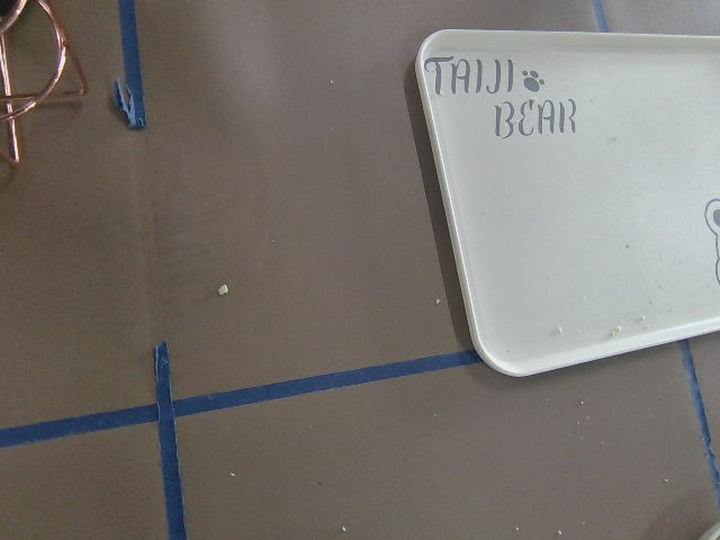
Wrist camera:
Prompt: Estimate, in the real 3D scene, the distance from the point at (555, 135) to the point at (692, 47). Measure in centimeters. Tell me briefly.
Response: About 19.4cm, straight-line.

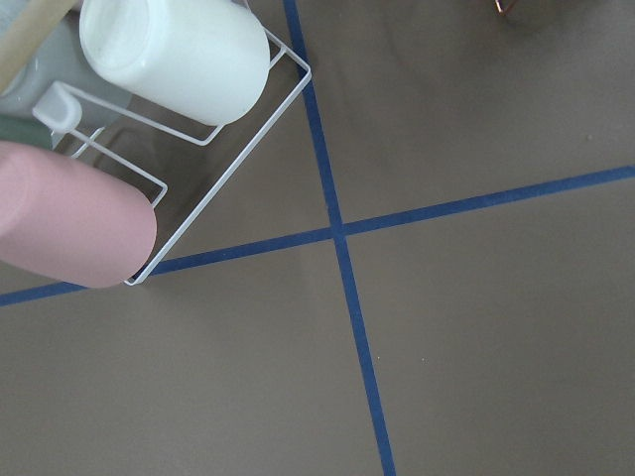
Prompt: Estimate, in the real 3D scene, the distance from the point at (364, 154) to the point at (234, 65). Measure in centimeters. Tell me briefly.
Response: About 14.1cm, straight-line.

